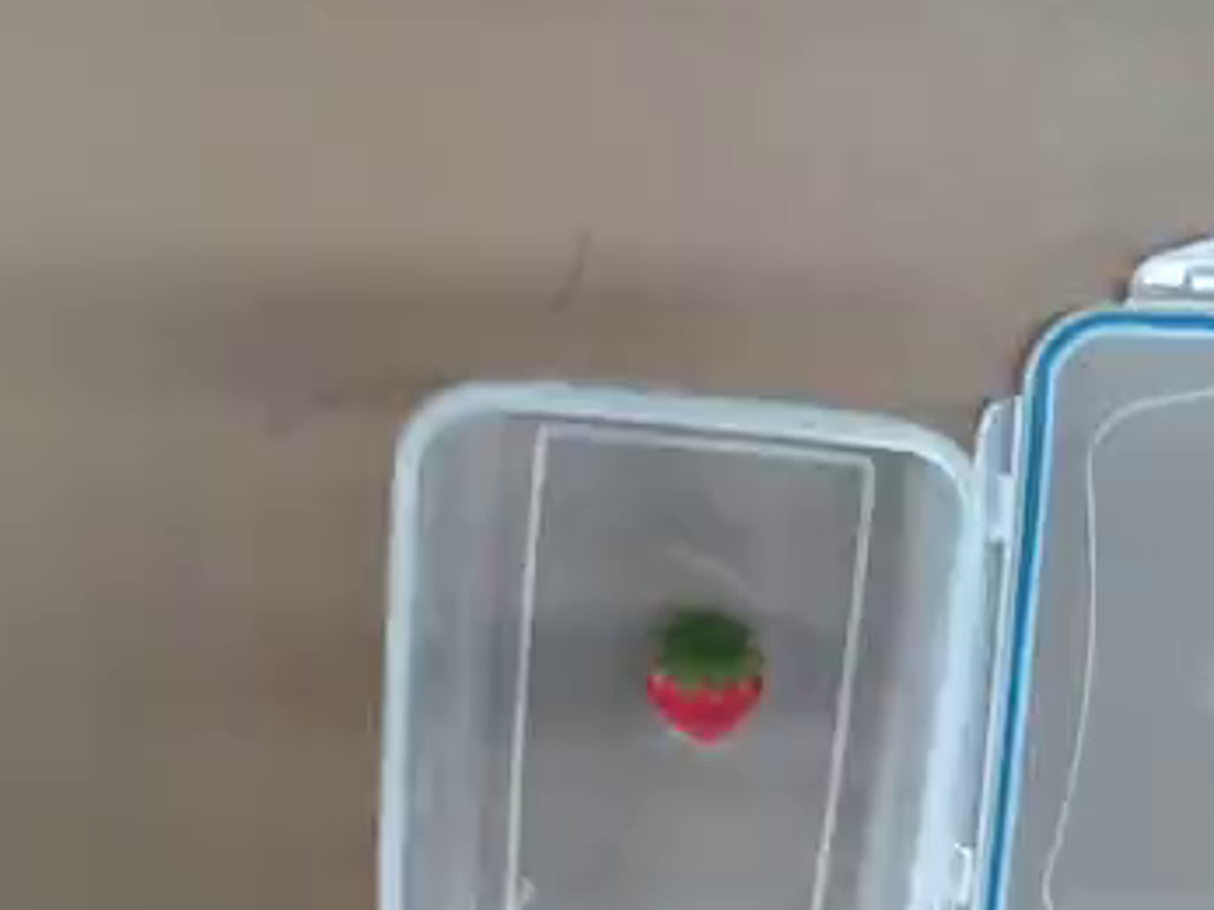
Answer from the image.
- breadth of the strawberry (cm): 3.3
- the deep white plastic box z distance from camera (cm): 35.8
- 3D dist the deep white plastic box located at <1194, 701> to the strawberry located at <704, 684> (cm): 13.1
